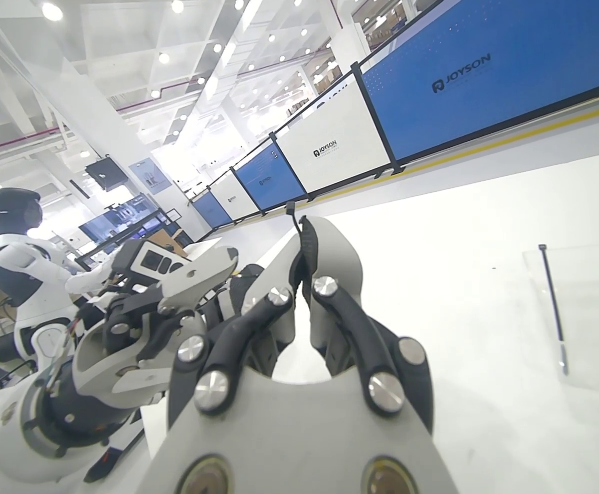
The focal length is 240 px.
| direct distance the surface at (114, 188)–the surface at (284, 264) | 5.72m |
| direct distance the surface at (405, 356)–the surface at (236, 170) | 4.14m |
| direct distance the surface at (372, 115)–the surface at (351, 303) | 2.55m |
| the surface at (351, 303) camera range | 0.08m |
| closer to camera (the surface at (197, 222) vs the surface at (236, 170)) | The surface at (236, 170) |
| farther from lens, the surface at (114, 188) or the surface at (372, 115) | The surface at (114, 188) |
